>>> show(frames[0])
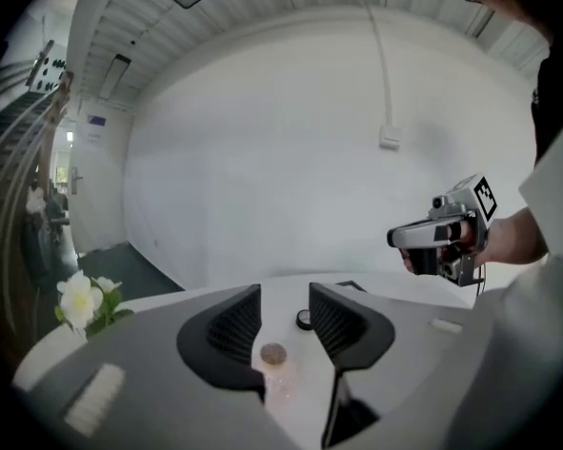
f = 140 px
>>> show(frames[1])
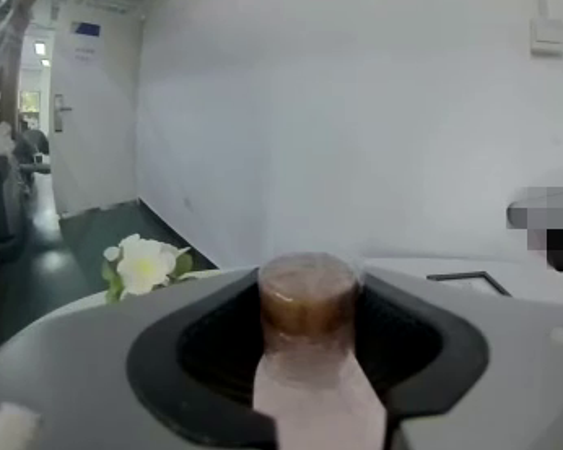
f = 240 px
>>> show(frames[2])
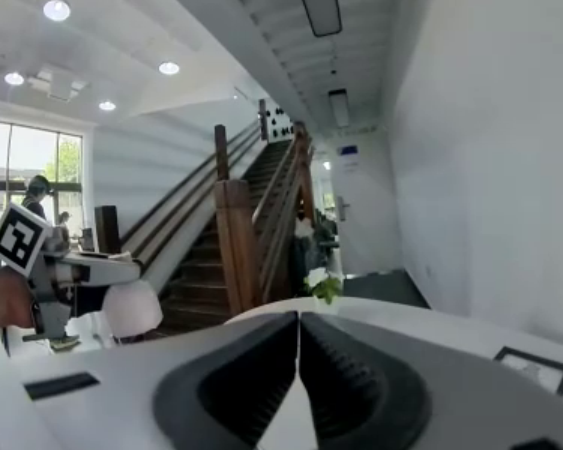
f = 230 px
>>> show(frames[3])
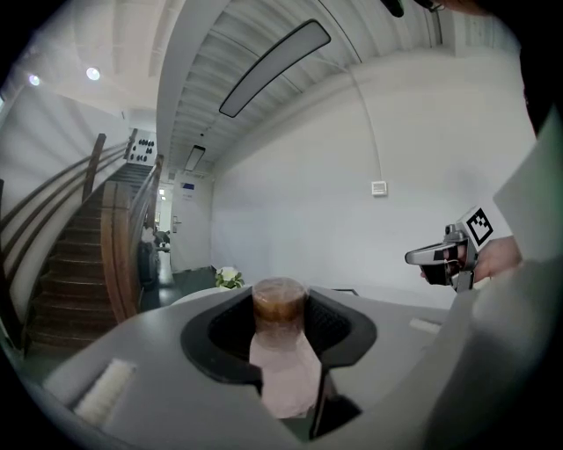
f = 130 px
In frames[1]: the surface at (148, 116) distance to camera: 2009 mm
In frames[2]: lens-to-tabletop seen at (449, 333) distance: 465 mm
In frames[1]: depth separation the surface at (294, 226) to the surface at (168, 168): 802 mm
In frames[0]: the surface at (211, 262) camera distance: 938 mm
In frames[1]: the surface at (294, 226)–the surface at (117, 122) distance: 2323 mm
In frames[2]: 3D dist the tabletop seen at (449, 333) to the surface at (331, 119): 4115 mm
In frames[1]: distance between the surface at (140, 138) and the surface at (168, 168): 764 mm
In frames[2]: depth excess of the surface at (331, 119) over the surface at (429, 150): 2499 mm
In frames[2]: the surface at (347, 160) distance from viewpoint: 3063 mm
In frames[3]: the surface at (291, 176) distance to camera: 1241 mm
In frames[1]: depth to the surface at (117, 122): 2194 mm
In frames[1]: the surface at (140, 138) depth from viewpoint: 2254 mm
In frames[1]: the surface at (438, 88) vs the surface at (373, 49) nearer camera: the surface at (438, 88)
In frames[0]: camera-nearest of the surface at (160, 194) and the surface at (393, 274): the surface at (393, 274)
